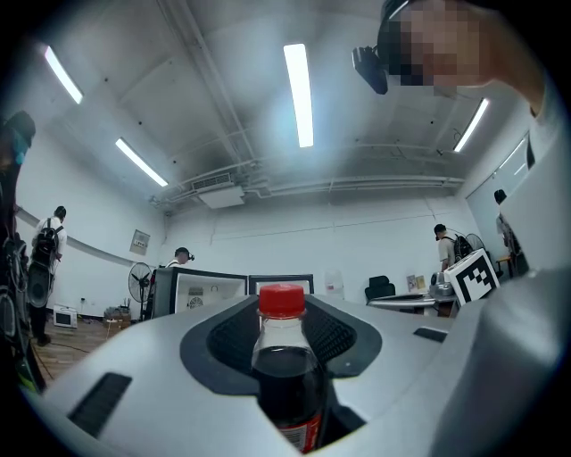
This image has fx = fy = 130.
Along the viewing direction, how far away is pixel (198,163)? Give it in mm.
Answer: about 2438 mm
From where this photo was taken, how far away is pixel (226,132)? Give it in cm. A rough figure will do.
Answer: about 183 cm
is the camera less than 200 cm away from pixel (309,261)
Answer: nope
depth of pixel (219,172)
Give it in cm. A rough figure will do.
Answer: about 254 cm
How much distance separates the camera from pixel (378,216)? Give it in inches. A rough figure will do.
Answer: about 98 in
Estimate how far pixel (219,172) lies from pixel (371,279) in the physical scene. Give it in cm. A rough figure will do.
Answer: about 352 cm
